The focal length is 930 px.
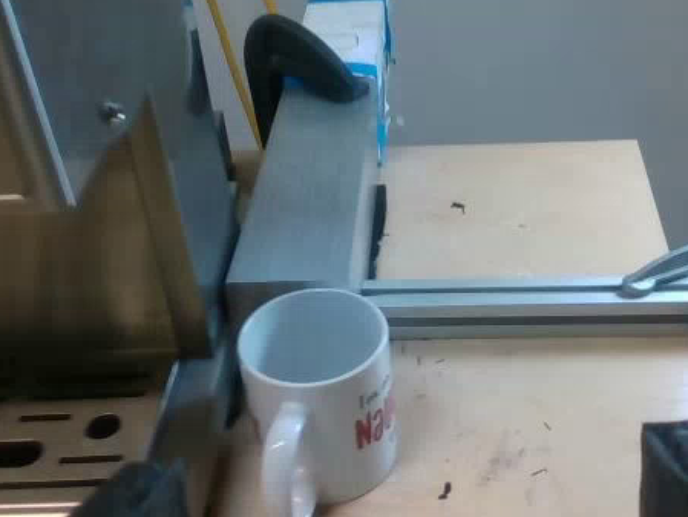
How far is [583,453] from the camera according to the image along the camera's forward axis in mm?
543

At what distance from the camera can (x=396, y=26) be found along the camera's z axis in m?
1.45

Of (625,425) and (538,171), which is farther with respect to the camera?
(538,171)

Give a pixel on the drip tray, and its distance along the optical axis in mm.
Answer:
(9, 454), 516 mm

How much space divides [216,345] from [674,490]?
0.48m

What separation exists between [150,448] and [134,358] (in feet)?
0.26

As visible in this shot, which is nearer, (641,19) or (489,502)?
(489,502)

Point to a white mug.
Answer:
(324,395)

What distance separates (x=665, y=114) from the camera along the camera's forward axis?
1.47 meters

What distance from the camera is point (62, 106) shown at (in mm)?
376

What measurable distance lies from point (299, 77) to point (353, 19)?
22.5 cm

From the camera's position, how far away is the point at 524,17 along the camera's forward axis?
1.41 metres

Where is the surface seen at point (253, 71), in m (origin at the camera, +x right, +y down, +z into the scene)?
(-0.084, -0.175, 0.895)

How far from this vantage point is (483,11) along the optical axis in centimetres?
141.7

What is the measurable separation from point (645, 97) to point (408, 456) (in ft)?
3.50

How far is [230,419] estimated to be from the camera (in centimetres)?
59.2

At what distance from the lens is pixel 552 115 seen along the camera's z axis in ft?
4.91

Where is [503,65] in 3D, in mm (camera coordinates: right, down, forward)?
(247, -299, 1460)

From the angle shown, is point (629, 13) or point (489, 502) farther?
point (629, 13)
